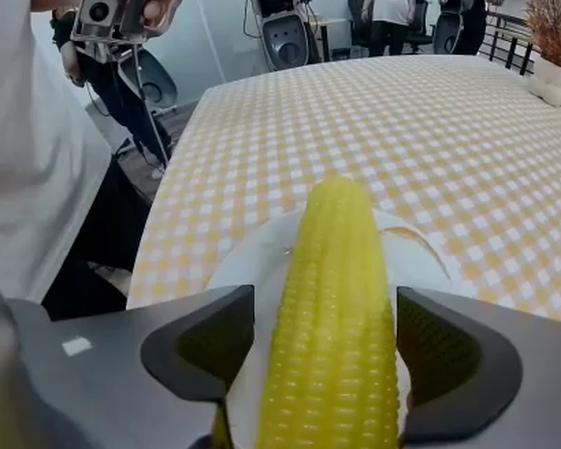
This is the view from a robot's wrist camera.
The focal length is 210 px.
Give the pixel coordinates of the plate.
(246, 256)
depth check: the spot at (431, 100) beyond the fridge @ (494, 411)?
This photo doesn't show any fridge.
